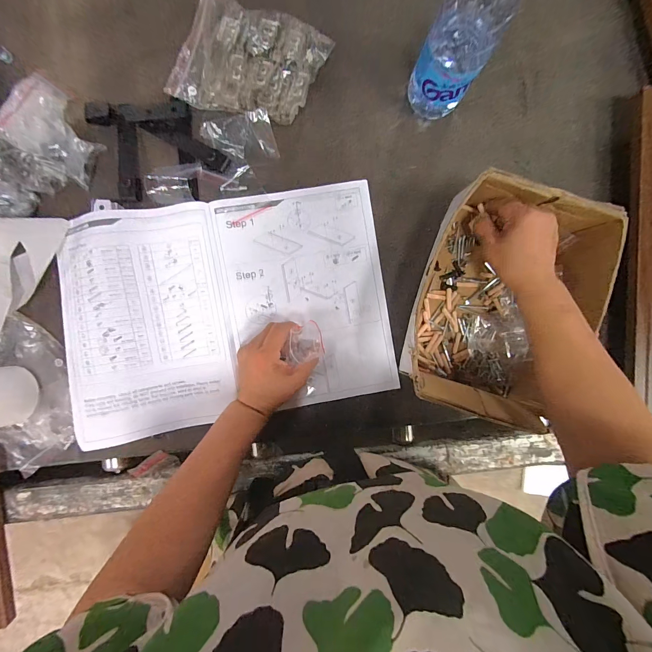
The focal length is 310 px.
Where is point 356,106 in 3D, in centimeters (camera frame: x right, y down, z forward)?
(4.1, -29.6, 41.4)

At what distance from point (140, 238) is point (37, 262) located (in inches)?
4.87

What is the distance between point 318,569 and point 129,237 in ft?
1.325

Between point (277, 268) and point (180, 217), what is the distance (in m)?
0.137

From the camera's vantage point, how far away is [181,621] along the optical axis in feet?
0.538

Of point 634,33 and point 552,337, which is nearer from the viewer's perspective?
point 552,337

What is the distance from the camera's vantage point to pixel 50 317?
1.297ft

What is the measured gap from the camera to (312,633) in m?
0.155

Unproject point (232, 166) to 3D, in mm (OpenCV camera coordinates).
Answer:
(-122, -208, 402)

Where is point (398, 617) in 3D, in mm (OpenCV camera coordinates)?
(34, 135, 143)

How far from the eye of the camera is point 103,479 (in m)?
0.415

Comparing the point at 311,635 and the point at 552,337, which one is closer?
the point at 311,635

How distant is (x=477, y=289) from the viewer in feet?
1.368

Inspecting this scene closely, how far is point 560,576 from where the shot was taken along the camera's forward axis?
177 millimetres

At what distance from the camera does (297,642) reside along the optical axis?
0.153 metres

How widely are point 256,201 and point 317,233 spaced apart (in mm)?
89

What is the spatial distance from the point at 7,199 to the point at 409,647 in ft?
1.877

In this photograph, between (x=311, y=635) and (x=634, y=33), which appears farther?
(x=634, y=33)

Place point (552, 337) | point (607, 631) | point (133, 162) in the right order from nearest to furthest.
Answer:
point (607, 631) < point (552, 337) < point (133, 162)

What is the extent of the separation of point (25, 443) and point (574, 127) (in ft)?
2.778

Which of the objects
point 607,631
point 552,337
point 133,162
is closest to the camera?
point 607,631

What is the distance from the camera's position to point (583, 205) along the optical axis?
336mm

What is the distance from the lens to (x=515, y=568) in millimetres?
183
